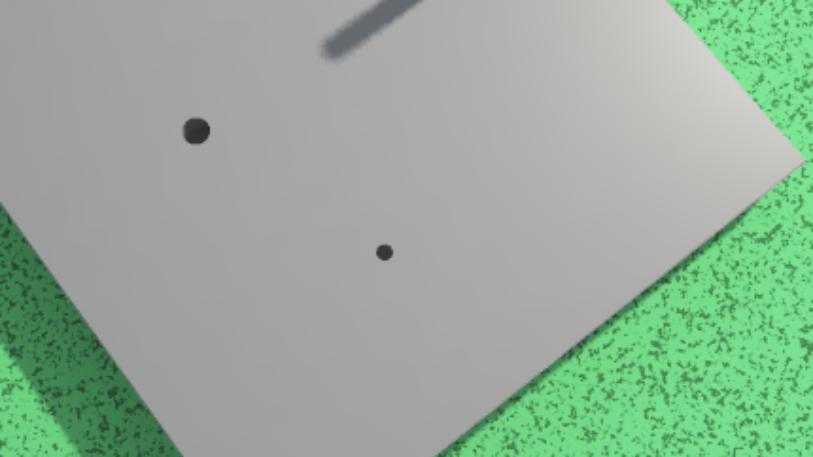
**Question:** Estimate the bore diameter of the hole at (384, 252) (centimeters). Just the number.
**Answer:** 0.5

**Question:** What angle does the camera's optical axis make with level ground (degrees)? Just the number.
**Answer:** 79

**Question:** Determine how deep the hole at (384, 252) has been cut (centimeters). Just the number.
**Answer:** 0.6

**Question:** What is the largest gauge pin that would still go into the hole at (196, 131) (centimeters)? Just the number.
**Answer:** 0.8

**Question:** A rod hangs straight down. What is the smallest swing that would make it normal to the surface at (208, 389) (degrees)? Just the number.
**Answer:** 0

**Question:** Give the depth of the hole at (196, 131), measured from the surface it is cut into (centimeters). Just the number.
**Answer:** 1.0

